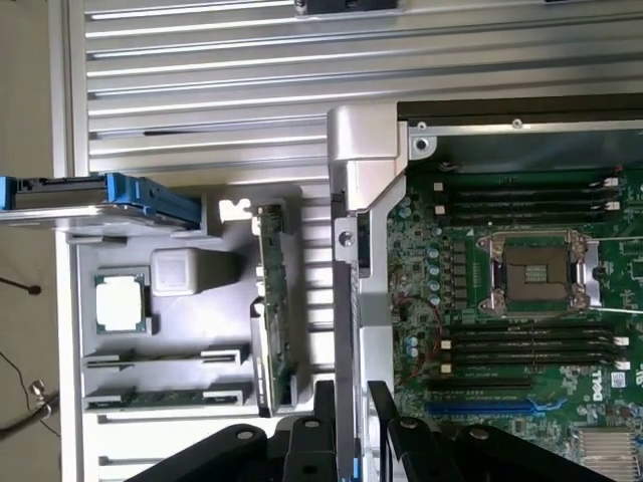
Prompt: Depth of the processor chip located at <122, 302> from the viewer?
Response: 365 millimeters

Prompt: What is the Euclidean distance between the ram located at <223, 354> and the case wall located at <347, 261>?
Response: 189 millimeters

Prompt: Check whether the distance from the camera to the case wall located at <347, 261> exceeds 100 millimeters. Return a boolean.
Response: true

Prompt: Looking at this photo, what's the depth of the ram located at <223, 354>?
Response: 355 millimeters

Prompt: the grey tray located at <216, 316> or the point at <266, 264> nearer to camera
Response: the point at <266, 264>

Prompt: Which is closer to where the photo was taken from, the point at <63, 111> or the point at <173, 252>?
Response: the point at <173, 252>

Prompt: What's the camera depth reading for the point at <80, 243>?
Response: 348 millimeters

